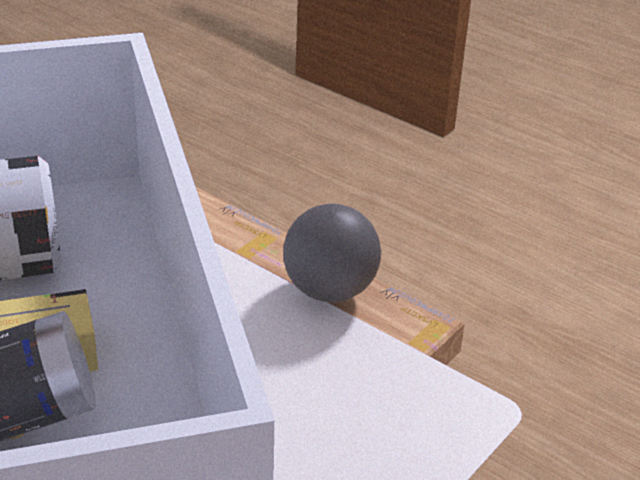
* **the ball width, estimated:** 64 millimeters
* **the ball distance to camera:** 738 millimeters
